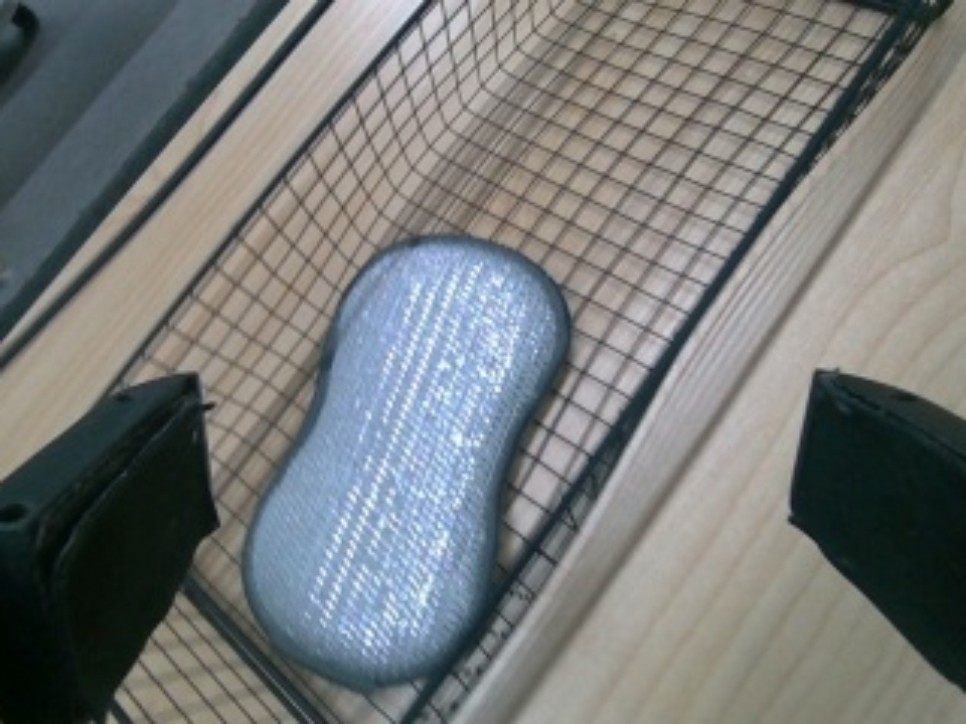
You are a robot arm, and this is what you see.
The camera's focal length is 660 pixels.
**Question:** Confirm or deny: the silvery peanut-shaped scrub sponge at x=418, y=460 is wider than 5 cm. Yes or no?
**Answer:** Yes.

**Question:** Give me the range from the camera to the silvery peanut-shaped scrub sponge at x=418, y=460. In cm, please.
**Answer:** 24.3

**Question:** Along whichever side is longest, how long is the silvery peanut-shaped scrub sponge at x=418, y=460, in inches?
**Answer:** 6.8

